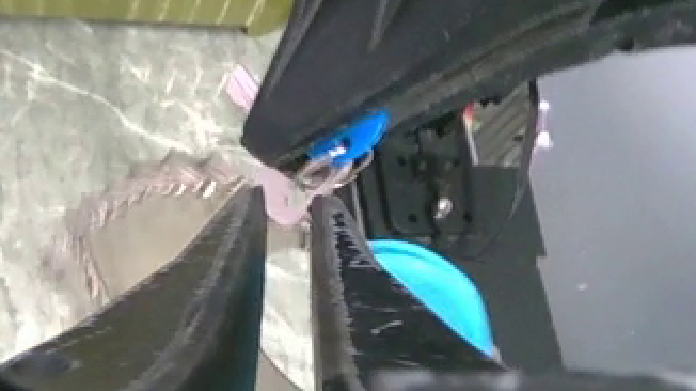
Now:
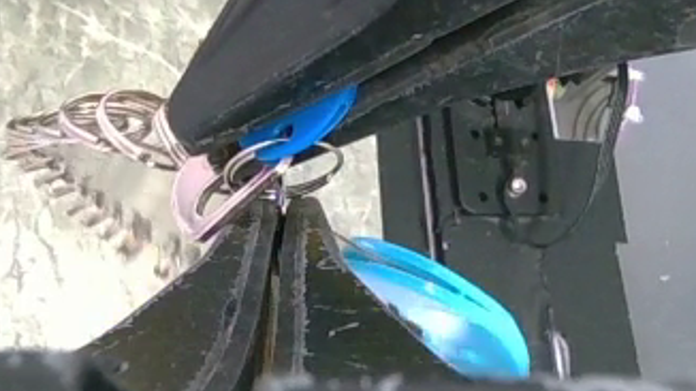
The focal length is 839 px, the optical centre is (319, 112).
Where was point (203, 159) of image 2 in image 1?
moved
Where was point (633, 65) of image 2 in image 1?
[544, 92]
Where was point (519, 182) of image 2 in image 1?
[445, 203]
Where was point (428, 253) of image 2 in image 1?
hidden
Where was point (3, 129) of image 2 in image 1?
out of view
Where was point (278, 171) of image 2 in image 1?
moved
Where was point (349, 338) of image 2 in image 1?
on the gripper
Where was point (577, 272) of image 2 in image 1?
[503, 284]
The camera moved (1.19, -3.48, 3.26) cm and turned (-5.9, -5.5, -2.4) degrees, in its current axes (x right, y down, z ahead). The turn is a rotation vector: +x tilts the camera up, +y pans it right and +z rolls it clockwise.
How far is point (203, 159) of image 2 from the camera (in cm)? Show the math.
Match in image 1: it moved, so can't triangulate
Estimated depth ≈ 13.4 cm
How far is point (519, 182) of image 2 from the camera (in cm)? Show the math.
Match in image 1: (445, 203)
Lens distortion: small
With the camera's turn undone = (445, 203) rotated by (5.9, 5.5, 2.4) degrees = (526, 124)
Disparity in y = 124 - 182 = -58 px
Pixels from centre = 124 - 112 = 12 px
Depth = (focal length * move down - pixels from centre * move ahead) / disparity = (839 * (-3.48) - 12 * 3.26) / (-58) = (-2919.72 - 39.12) / (-58) = -2958.84 / (-58) = 51.0 cm
